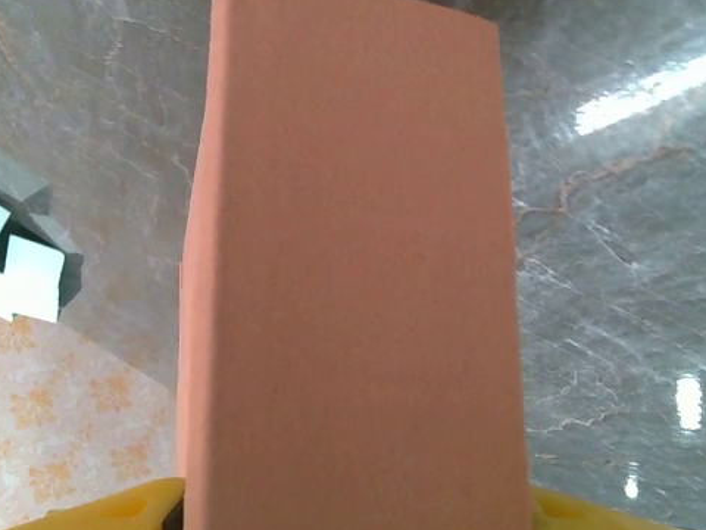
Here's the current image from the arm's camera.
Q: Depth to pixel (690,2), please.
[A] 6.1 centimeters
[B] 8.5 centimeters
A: B
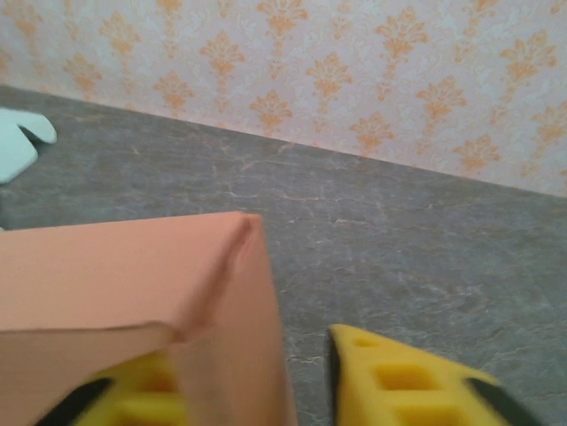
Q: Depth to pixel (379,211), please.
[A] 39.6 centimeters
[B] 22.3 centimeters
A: A
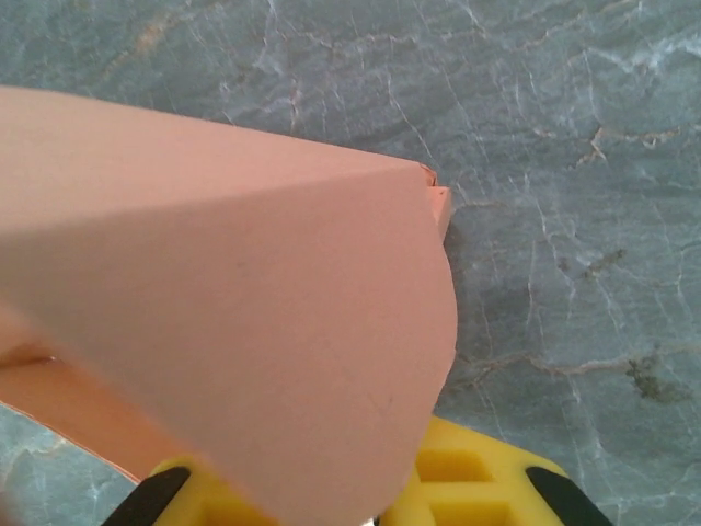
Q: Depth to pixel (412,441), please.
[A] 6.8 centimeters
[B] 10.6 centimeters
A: A
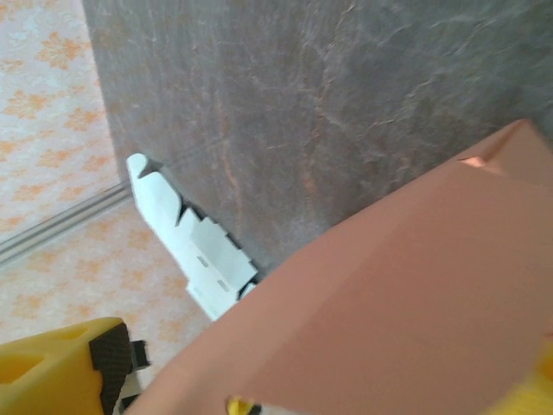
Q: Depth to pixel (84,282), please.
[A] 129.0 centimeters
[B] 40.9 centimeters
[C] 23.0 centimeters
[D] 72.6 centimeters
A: D
